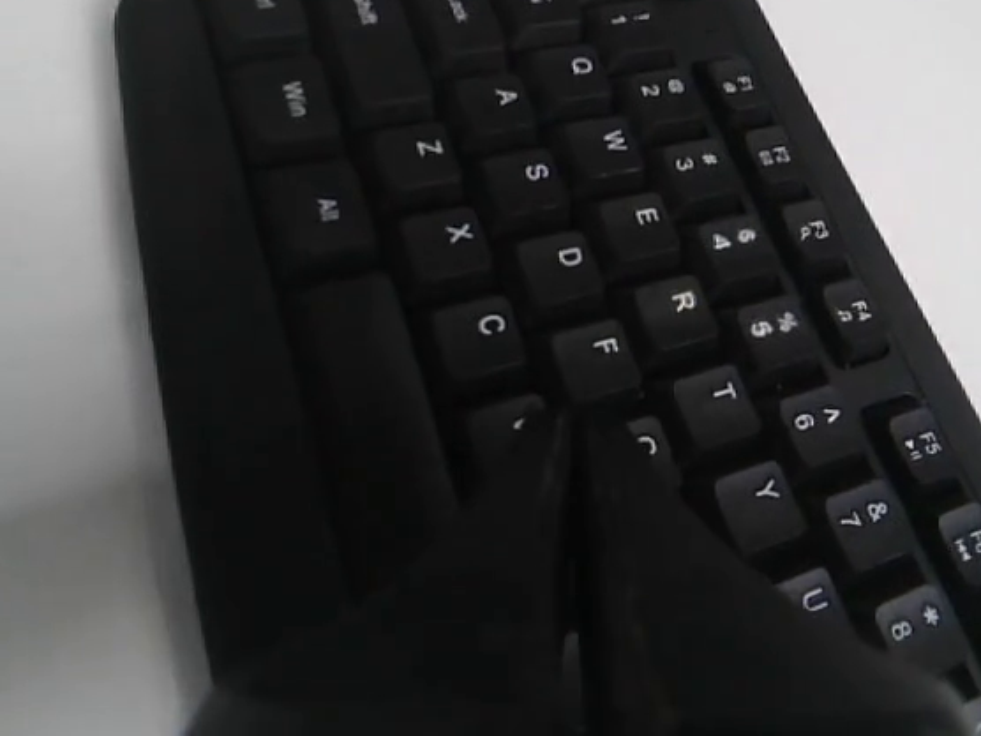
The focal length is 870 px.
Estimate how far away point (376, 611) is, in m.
0.067
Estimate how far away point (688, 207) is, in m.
0.177
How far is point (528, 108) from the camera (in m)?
0.176
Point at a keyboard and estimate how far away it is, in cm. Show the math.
Location: (461, 184)
Edge pixels: (160, 379), (927, 325)
Size in the image = √((927 - 160)² + (379 - 325)²) = 769 px
True size ≈ 14.9 cm
Depth = focal length · true size / size in the image = 870 · 14.9 / 769 = 16.9 cm
